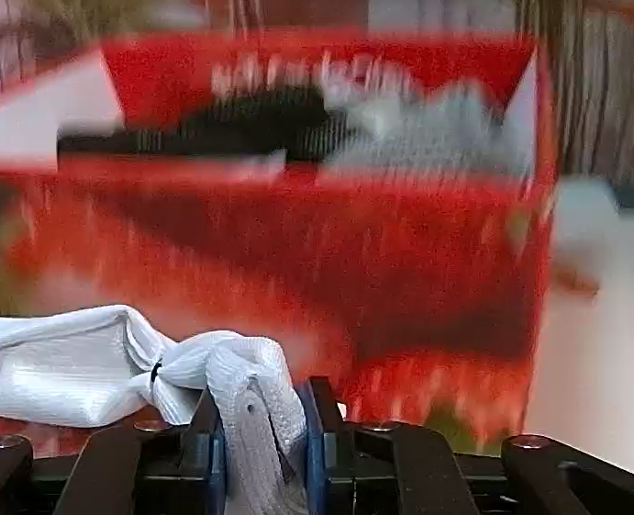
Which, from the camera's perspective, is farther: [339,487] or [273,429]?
[273,429]

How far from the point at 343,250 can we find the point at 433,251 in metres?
0.03

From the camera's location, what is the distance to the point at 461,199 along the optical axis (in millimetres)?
190

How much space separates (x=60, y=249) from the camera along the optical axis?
0.25 metres

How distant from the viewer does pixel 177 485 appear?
0.09 m

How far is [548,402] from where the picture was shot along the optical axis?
296mm

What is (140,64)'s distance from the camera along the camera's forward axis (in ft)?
1.50

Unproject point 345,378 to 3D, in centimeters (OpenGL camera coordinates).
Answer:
(1.0, -4.2, -23.5)

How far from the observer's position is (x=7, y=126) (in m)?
0.38

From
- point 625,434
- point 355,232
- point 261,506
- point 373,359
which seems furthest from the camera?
point 625,434

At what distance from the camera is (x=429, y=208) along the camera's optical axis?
7.64 inches

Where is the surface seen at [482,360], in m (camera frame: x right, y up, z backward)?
(0.053, -0.033, -0.215)

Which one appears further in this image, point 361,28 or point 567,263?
point 361,28

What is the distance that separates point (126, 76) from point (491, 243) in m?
0.35

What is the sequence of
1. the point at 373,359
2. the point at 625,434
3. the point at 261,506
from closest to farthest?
the point at 261,506 < the point at 373,359 < the point at 625,434

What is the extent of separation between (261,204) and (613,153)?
0.51m

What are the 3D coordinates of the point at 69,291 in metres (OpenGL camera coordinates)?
(-0.098, -0.014, -0.260)

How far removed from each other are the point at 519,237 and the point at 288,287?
0.08 meters

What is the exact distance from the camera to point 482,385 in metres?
0.22

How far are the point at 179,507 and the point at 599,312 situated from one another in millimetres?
316

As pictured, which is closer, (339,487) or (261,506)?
(339,487)

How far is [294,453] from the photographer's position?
0.12 meters

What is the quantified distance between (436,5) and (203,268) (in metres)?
0.47
